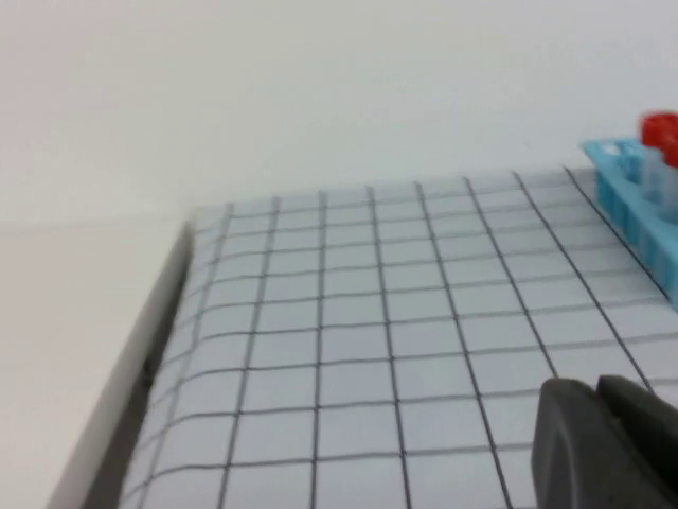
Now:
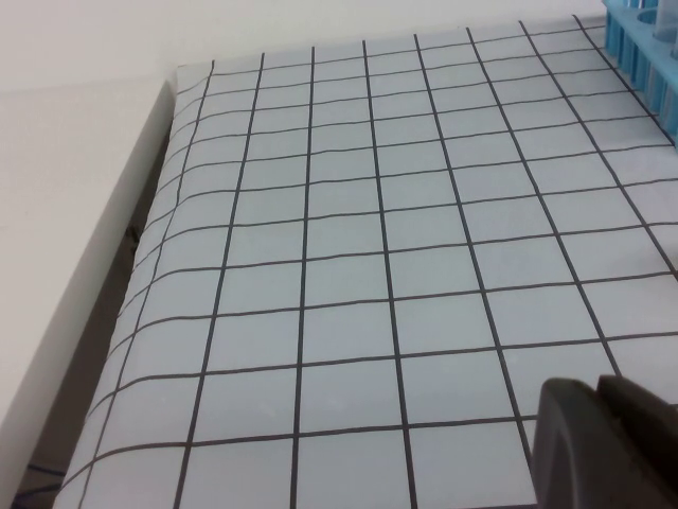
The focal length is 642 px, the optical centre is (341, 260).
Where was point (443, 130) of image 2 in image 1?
[446, 278]
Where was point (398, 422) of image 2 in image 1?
out of view
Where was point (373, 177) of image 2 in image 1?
[380, 323]
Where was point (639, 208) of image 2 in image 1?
[638, 363]
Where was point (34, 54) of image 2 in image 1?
[59, 195]
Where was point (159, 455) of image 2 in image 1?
out of view
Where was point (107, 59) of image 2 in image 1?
[129, 201]
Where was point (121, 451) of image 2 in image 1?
out of view
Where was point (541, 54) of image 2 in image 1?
[537, 206]
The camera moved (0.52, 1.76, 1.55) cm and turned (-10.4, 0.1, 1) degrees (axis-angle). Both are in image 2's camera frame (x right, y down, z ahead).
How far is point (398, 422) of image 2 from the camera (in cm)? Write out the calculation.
In image 1: out of view, so can't triangulate
Depth ~ 27.7 cm
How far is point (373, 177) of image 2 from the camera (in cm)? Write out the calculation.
In image 1: (380, 323)
Lens distortion: small
Without the rotation = (380, 323) rotated by (10.4, -0.1, -1) degrees = (379, 205)
Disparity in y = 205 - 177 = 28 px
Pixels from centre = 205 - 260 = -55 px
Depth = (focal length * move down - pixels from centre * move ahead) / disparity = (642 * 1.76 - (-55) * 1.55) / 28 = (1129.92 - (-85.25)) / 28 = 1215.17 / 28 = 43.4 cm
